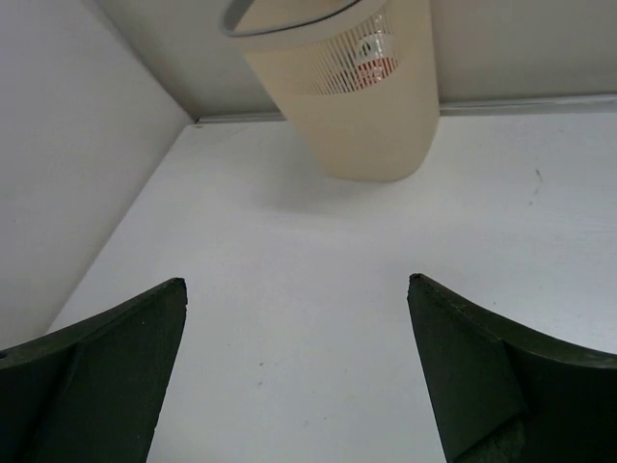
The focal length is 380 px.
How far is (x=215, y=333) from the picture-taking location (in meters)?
0.610

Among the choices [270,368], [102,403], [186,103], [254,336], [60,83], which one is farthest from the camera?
[186,103]

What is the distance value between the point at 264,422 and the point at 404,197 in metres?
0.385

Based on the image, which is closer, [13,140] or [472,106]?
[472,106]

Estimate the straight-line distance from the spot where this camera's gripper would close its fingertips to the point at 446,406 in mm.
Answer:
67

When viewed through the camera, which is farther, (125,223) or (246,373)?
(125,223)

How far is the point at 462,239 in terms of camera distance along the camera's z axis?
524 mm

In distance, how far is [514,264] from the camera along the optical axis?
18.78 inches

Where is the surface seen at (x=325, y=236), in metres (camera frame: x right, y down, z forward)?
(0.024, 0.004, 0.623)

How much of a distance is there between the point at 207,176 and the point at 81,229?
30.5cm

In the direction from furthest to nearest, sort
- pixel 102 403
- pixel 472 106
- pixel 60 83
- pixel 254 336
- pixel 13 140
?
1. pixel 60 83
2. pixel 13 140
3. pixel 472 106
4. pixel 254 336
5. pixel 102 403

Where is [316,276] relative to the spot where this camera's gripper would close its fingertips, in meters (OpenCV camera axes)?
(0.015, 0.046, 0.440)

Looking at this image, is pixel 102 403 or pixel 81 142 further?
pixel 81 142

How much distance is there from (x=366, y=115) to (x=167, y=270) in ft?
1.573

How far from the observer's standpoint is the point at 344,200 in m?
0.649

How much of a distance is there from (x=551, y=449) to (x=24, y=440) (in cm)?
9.2

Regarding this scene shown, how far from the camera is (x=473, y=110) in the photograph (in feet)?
2.104

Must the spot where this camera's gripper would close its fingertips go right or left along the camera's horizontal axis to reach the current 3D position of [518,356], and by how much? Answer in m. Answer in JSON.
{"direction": "right", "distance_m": 0.044}

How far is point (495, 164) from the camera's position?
56.6 cm

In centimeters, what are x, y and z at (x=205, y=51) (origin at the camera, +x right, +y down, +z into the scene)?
(-23.0, -40.2, 83.3)

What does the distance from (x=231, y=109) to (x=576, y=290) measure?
839 millimetres

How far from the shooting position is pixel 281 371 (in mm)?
529

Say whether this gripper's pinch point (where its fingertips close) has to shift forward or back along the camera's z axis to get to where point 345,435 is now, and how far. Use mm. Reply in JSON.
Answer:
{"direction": "forward", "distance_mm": 303}

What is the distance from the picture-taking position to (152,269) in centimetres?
75.7

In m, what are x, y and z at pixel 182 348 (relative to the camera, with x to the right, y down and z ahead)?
(-0.209, 0.187, 0.621)

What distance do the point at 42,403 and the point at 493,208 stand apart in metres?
0.555

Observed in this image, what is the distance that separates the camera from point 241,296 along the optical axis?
628mm
